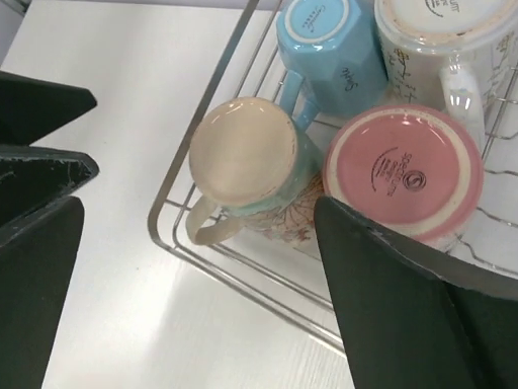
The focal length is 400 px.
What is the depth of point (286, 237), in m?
0.312
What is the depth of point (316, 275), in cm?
36.1
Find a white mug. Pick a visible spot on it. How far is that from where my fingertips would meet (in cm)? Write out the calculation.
Where the fingertips would meet: at (197, 203), depth ≈ 14.9 cm
White mug: at (451, 4), depth ≈ 23.7 cm
Forward = object depth − fingertip depth = 23.7 − 14.9 = 8.8 cm
Right of the fingertips ≈ 15.2 cm
Down from the fingertips ≈ -10.8 cm
Straight-line distance = √(forward² + right² + down²) = √(8.8² + 15.2² + (-10.8)²) = 20.6 cm
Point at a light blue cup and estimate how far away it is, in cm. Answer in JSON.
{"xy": [330, 49], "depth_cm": 27.8}
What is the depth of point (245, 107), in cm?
25.9
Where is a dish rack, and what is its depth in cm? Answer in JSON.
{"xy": [278, 277], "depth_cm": 37.5}
